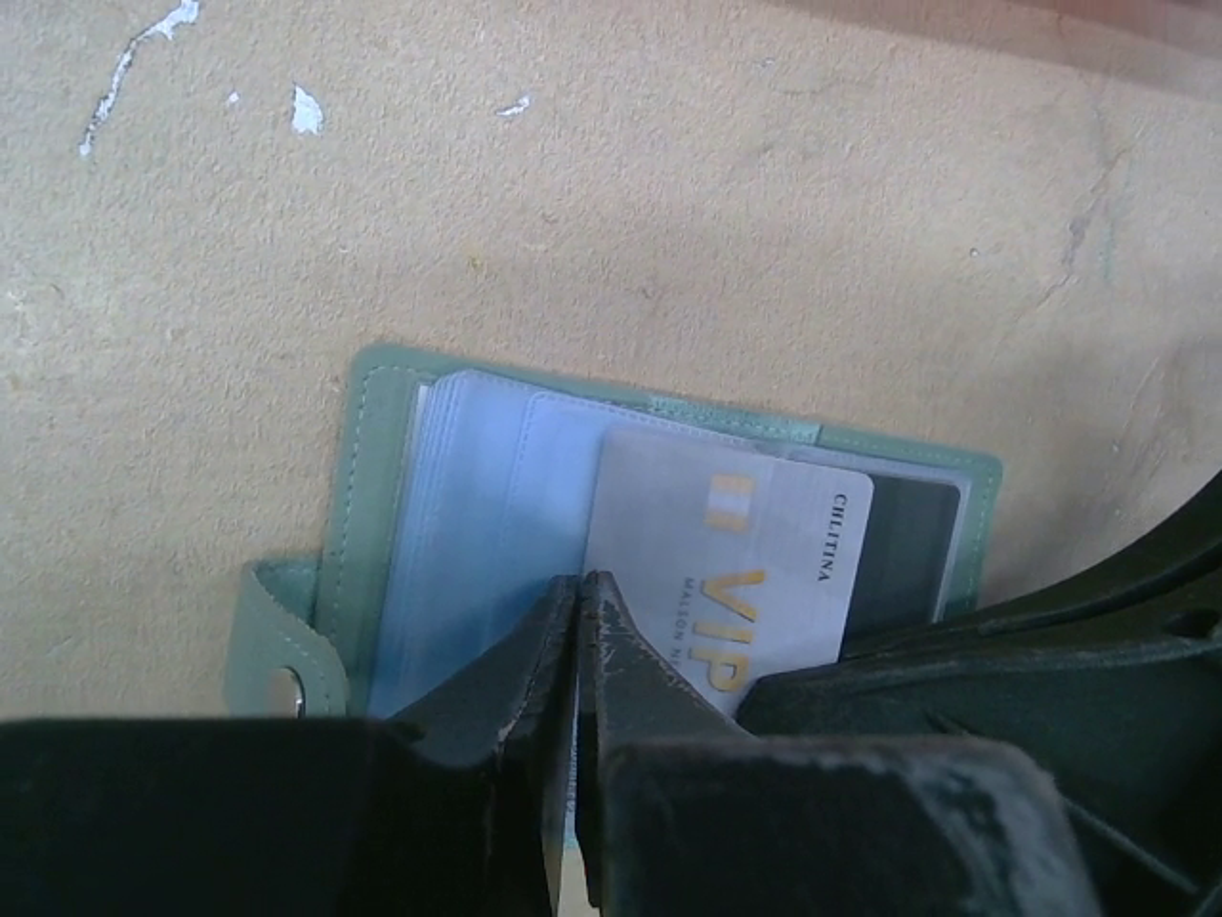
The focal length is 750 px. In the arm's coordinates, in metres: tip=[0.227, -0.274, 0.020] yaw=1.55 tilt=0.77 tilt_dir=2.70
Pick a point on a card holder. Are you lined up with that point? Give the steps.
Card holder: pixel (273, 654)
Spot straight below the gripper: (565, 577)
Offset right in the picture ≈ -0.055 m
Offset up in the picture ≈ 0.002 m
Picture right, in the arm's axes = (cos(yaw), sin(yaw)) = (cos(1.55), sin(1.55)) = (0.021, 1.000)
Picture up, in the arm's axes = (-sin(yaw), cos(yaw)) = (-1.000, 0.021)
Move = offset right · picture right + offset up · picture up = -0.055 · (0.021, 1.000) + 0.002 · (-1.000, 0.021) = (-0.003, -0.055) m
New position = tip + move = (0.227, -0.274) + (-0.003, -0.055) = (0.224, -0.329) m
Length of the move = √((-0.003)² + (-0.055)²) = 0.055 m
Lined up (within 0.02 m)? 0.055 ≥ 0.02, so no
